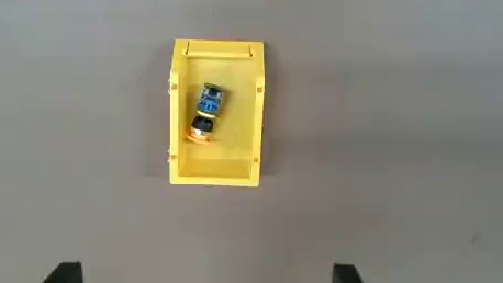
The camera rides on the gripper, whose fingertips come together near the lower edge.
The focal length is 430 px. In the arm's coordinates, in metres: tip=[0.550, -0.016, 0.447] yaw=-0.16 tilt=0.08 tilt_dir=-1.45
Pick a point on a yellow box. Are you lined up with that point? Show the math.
Yellow box: at (237, 156)
Where the gripper would land: (224, 104)
Offset right in the picture ≈ 0.018 m
Offset up in the picture ≈ -0.073 m
Picture right, in the arm's axes = (cos(yaw), sin(yaw)) = (cos(-0.16), sin(-0.16)) = (0.987, -0.159)
Picture up, in the arm's axes = (-sin(yaw), cos(yaw)) = (0.159, 0.987)
Move = offset right × picture right + offset up × picture up = 0.018 × (0.987, -0.159) + (-0.073) × (0.159, 0.987) = (0.006, -0.075) m
Goal = tip + move = (0.550, -0.016) + (0.006, -0.075) = (0.556, -0.091) m
Length of the move = √(0.006² + (-0.075)²) = 0.075 m
Lined up (within 0.02 m)? 0.075 ≥ 0.02, so no
